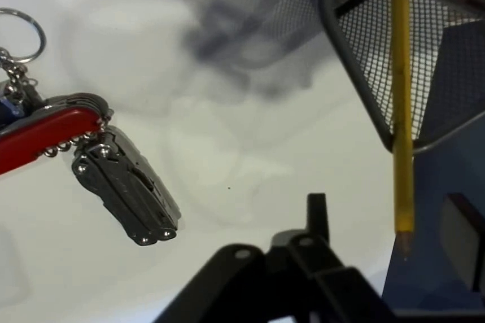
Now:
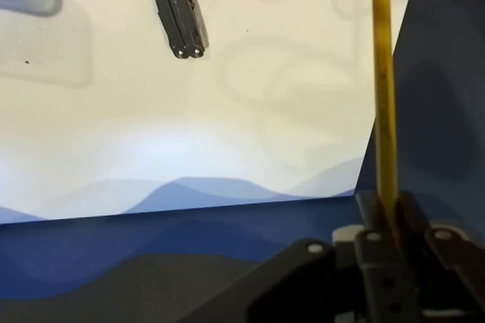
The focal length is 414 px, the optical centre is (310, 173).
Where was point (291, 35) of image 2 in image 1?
[286, 180]
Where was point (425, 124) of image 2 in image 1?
[436, 194]
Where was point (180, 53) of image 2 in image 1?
[145, 241]
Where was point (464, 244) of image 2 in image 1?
on the gripper
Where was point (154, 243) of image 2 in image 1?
out of view
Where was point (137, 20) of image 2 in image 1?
[77, 216]
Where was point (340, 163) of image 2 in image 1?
hidden
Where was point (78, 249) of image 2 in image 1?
out of view
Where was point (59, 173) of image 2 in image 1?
out of view
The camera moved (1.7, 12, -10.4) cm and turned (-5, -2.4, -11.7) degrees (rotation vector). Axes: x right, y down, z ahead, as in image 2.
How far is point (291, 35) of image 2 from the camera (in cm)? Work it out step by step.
Same point in image 1: (286, 180)
Lens distortion: small
Corrected for the turn = (286, 180) rotated by (5, 2.4, 11.7) degrees = (306, 141)
Disparity in y = 141 − 35 = 106 px
Pixels from centre = 141 − 173 = -32 px
Depth = (focal length × move down − pixels from centre × move ahead) ÷ disparity = (414 × 12 − (-32) × (-10.4)) ÷ 106 = (4968 − 332.8) ÷ 106 = 4635.2 ÷ 106 = 43.7 cm
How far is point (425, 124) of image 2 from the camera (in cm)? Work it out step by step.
Same point in image 1: (436, 194)
Lens distortion: small
Corrected for the turn = (436, 194) rotated by (5, 2.4, 11.7) degrees = (451, 185)
Disparity in y = 185 − 124 = 61 px
Pixels from centre = 185 − 173 = 12 px
Depth = (focal length × move down − pixels from centre × move ahead) ÷ disparity = (414 × 12 − 12 × (-10.4)) ÷ 61 = (4968 − (-124.8)) ÷ 61 = 5092.8 ÷ 61 = 83.5 cm
